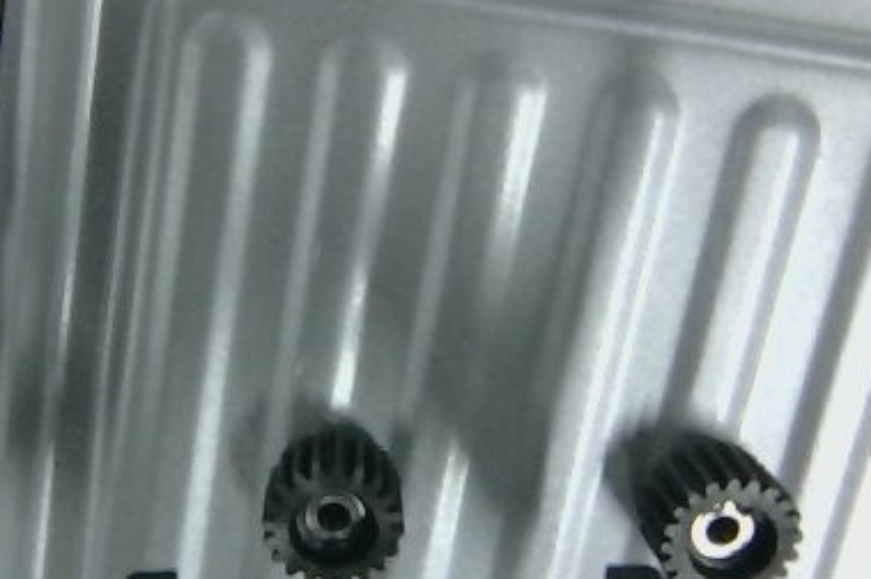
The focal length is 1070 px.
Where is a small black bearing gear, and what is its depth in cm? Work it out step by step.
Location: (334, 495)
Opposite edges: (262, 513), (401, 497)
Apparent span = sqrt((401 - 262)**2 + (513 - 497)**2) = 140 px
Physical span ~ 2.1 cm
Depth = focal length * physical span / apparent span = 1070 * 2.1 / 140 = 16.1 cm
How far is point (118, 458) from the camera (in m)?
0.171
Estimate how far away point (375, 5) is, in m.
0.152
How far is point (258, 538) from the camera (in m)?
0.172
